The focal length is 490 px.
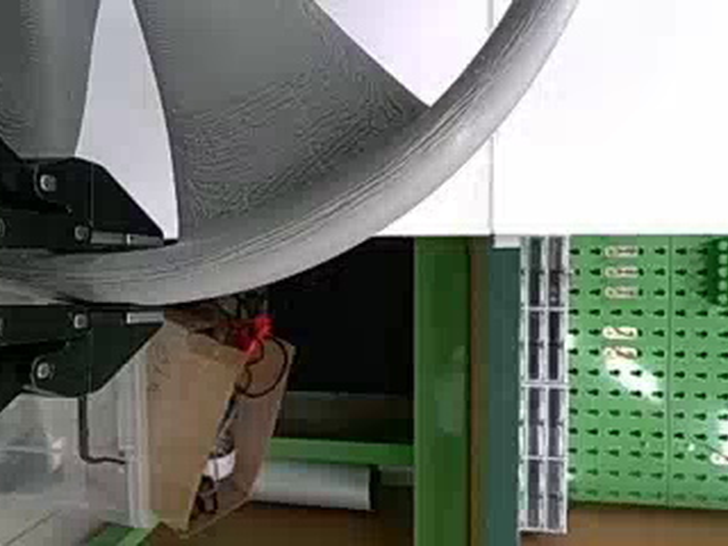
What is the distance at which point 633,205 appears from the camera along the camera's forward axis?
0.376 metres

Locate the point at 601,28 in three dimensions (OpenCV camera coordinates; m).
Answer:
(0.183, -0.189, 0.380)

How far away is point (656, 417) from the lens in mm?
1182

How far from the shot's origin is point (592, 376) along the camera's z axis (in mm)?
1204

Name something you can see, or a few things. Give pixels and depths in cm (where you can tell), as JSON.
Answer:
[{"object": "clear plastic bin", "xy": [35, 453]}, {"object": "cardboard box", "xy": [189, 426], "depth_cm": 75.6}, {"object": "grey wheel", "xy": [328, 221], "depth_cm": 11.6}]

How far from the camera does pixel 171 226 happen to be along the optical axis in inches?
16.72

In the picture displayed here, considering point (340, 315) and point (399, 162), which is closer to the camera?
point (399, 162)

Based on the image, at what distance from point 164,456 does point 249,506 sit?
588 mm

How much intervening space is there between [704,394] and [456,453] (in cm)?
97.1

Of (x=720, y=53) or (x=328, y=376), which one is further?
(x=328, y=376)

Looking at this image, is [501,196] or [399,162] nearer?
[399,162]

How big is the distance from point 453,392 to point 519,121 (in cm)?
27.9

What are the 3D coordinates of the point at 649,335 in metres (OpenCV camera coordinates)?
(0.690, 0.152, 1.186)

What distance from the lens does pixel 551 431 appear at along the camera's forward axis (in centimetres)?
106.4

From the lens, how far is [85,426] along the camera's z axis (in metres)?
0.732

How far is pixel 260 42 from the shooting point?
5.50 inches

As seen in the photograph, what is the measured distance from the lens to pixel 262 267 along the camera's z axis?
0.398ft

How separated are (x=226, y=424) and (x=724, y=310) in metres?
1.159
